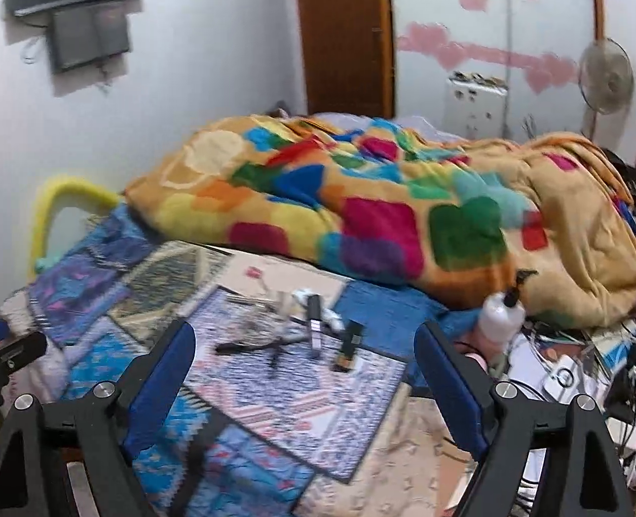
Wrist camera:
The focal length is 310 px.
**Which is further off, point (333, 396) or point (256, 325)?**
Comparing point (333, 396) with point (256, 325), the object at greater depth is point (256, 325).

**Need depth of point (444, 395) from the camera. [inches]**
Point (444, 395) is at a depth of 3.6 in.

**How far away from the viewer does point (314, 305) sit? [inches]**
From where the picture was taken, point (314, 305) is about 16.9 in away.

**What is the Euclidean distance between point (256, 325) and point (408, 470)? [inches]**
The direct distance between point (256, 325) and point (408, 470) works out to 11.2 in.

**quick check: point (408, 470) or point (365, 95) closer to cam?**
Out of point (408, 470) and point (365, 95), closest to the camera is point (408, 470).

